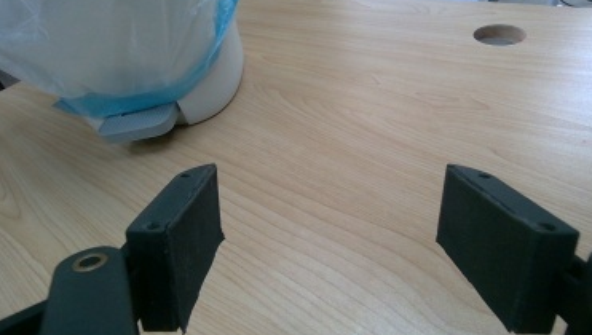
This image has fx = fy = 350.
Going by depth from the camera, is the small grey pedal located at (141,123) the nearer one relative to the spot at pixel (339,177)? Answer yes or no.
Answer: no
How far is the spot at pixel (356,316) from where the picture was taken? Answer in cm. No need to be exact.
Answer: I'd estimate 18 cm.
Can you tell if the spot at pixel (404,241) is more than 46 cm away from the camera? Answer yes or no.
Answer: no
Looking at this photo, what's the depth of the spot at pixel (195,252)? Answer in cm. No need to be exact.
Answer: About 8 cm from the camera.
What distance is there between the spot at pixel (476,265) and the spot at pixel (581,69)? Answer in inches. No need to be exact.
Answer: About 12 in, straight-line.
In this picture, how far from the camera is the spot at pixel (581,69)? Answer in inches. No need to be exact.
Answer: I'd estimate 12 in.
